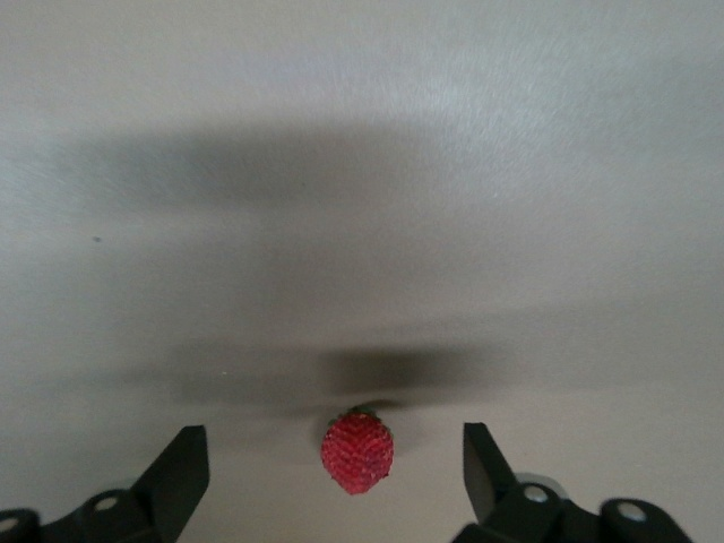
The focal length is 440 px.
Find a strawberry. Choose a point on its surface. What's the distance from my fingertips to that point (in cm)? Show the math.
Where the fingertips would meet: at (336, 432), depth ~ 16.4 cm
Strawberry: at (358, 447), depth ~ 19.2 cm
Ahead = object depth - fingertip depth = 19.2 - 16.4 = 2.8 cm
Right of the fingertips ~ 0.8 cm
Down from the fingertips ~ 1.7 cm
Total distance = sqrt(ahead**2 + right**2 + down**2) = sqrt(2.8**2 + 0.8**2 + 1.7**2) = 3.4 cm
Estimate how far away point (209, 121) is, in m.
0.170
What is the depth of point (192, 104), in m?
0.168
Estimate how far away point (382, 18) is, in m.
0.159
